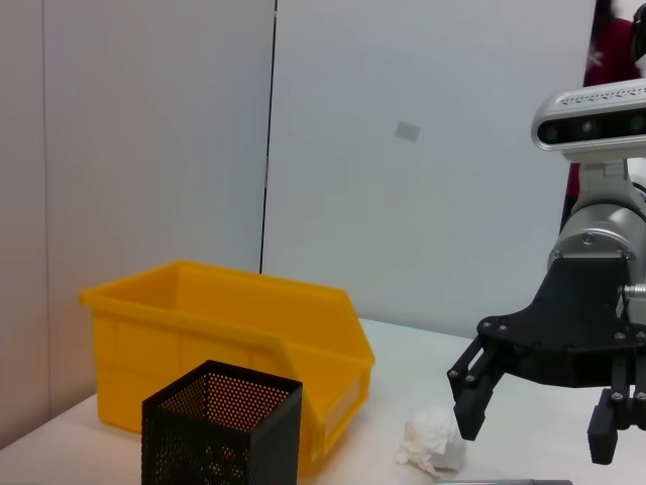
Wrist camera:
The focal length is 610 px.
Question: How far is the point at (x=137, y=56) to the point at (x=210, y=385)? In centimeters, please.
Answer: 34.0 cm

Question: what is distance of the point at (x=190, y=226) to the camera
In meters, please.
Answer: 0.716 m

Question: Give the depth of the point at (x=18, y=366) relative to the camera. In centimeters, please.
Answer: 51.4 cm

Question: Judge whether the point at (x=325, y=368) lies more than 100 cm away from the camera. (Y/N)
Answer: N

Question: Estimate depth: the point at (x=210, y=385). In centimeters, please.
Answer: 41.6 cm

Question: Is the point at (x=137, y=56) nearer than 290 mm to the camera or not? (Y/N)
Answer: N

